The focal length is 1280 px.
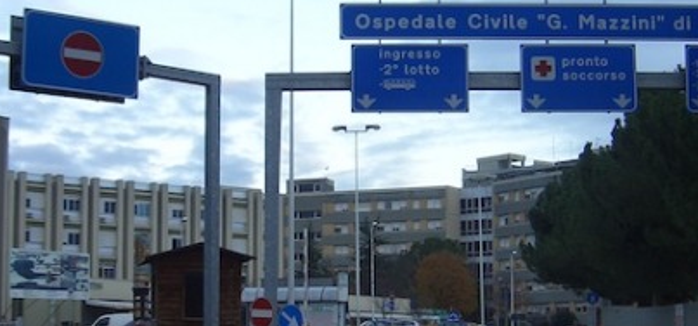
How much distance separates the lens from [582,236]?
47.6m

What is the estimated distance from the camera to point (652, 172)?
38663mm

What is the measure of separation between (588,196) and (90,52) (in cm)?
2744

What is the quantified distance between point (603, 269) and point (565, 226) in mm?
8304

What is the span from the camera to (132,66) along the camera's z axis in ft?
82.0

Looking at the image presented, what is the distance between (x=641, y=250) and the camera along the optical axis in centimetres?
4423

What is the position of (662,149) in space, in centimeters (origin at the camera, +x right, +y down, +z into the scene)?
(878, -36, 3582)

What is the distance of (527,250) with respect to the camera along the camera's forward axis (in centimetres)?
7240

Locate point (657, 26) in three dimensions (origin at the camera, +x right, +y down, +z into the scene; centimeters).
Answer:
(634, -279, 2626)

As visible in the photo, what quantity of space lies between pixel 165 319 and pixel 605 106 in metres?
14.8

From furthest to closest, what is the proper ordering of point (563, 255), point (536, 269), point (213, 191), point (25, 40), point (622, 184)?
1. point (536, 269)
2. point (563, 255)
3. point (622, 184)
4. point (213, 191)
5. point (25, 40)

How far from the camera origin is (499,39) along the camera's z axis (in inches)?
1029

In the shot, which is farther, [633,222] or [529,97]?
[633,222]

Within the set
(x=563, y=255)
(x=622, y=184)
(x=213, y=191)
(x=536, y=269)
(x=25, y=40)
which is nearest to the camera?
(x=25, y=40)

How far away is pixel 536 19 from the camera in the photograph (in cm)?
2603

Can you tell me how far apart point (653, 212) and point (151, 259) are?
51.4 feet

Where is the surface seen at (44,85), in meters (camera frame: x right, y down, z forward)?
(-5.56, -1.41, 23.55)

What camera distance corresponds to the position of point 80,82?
949 inches

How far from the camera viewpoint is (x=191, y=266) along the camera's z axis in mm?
34866

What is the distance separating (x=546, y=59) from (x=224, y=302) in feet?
43.4

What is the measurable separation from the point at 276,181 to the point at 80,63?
226 inches

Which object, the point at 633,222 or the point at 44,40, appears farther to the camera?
the point at 633,222

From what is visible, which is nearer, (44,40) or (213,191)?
(44,40)
